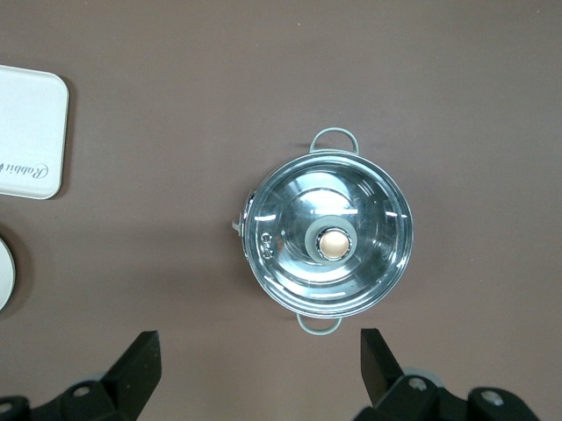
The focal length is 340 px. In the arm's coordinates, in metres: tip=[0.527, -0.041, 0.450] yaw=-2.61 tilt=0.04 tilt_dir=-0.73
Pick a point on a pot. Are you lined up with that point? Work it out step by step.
Pot: at (330, 234)
Spot straight below the gripper: (277, 227)
Gap right in the picture ≈ 0.075 m
Gap up in the picture ≈ 0.002 m
Picture right, in the arm's axes = (cos(yaw), sin(yaw)) = (cos(-2.61), sin(-2.61)) = (-0.862, -0.507)
Picture up, in the arm's axes = (-sin(yaw), cos(yaw)) = (0.507, -0.862)
Move = gap right × picture right + gap up × picture up = 0.075 × (-0.862, -0.507) + 0.002 × (0.507, -0.862) = (-0.064, -0.040) m
New position = tip + move = (0.527, -0.041) + (-0.064, -0.040) = (0.463, -0.081) m
Distance to move = √((-0.064)² + (-0.040)²) = 0.075 m
Lined up (within 0.02 m)? 0.075 ≥ 0.02, so no
